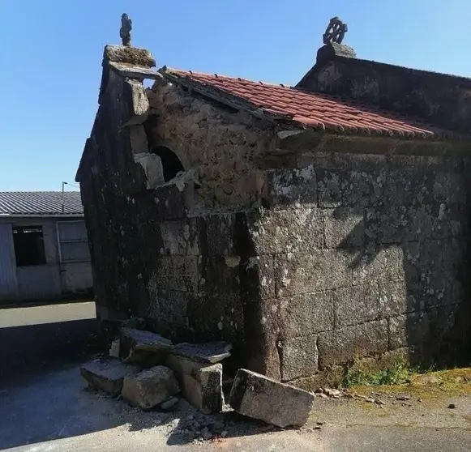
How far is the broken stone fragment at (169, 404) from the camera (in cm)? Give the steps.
Edge pixels: (161, 409), (178, 399)
Real size ≈ 18.7 cm
Size in the image = √((178 - 161)² + (409 - 399)²) = 20 px
Focal length ≈ 460 px
Depth = focal length · real size / size in the image = 460 · 18.7 / 20 = 430.1 cm
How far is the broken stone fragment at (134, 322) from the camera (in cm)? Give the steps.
Edge pixels: (122, 321), (145, 324)
Real size ≈ 31.4 cm
Size in the image = √((145 - 122)² + (324 - 321)²) = 23 px
Depth = focal length · real size / size in the image = 460 · 31.4 / 23 = 628.0 cm
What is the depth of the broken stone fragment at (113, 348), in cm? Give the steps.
Edge pixels: (117, 339), (116, 358)
Real size ≈ 23.1 cm
Size in the image = √((117 - 116)² + (358 - 339)²) = 19 px
Depth = focal length · real size / size in the image = 460 · 23.1 / 19 = 559.3 cm
